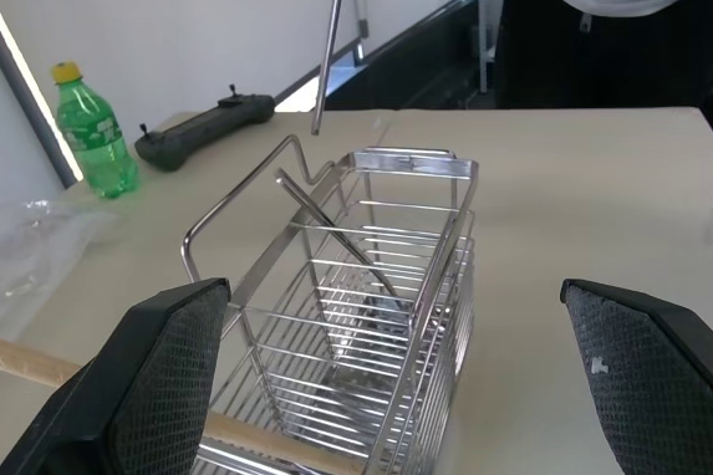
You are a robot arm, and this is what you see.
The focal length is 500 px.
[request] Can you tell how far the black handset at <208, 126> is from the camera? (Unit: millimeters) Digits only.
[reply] 719
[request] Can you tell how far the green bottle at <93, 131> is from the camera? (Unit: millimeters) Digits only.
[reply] 584
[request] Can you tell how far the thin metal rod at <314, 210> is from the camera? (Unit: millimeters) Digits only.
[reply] 256
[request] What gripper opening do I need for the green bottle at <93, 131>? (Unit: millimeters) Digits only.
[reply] 62
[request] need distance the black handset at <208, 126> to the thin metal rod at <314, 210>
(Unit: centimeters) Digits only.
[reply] 52.8
